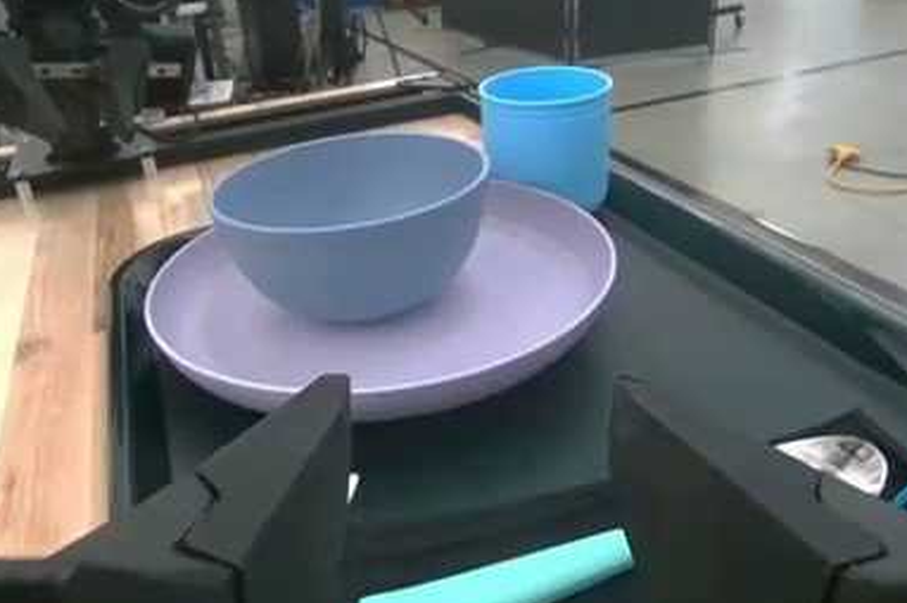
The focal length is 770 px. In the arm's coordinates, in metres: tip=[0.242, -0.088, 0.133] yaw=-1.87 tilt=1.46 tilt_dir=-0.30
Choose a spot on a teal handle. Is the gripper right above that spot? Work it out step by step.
Teal handle: at (499, 589)
Spot straight below the gripper: below the image
Gap right in the image ≈ 0.013 m
Gap up in the image ≈ 0.087 m
Image right, in the arm's axes = (cos(yaw), sin(yaw)) = (cos(-1.87), sin(-1.87)) = (-0.295, -0.956)
Image up, in the arm's axes = (-sin(yaw), cos(yaw)) = (0.956, -0.295)
Move = gap right × image right + gap up × image up = 0.013 × (-0.295, -0.956) + 0.087 × (0.956, -0.295) = (0.079, -0.038) m
Goal = tip + move = (0.242, -0.088) + (0.079, -0.038) = (0.321, -0.126) m
Distance to move = √(0.079² + (-0.038)²) = 0.088 m
Lined up (within 0.02 m)? 0.088 ≥ 0.02, so no
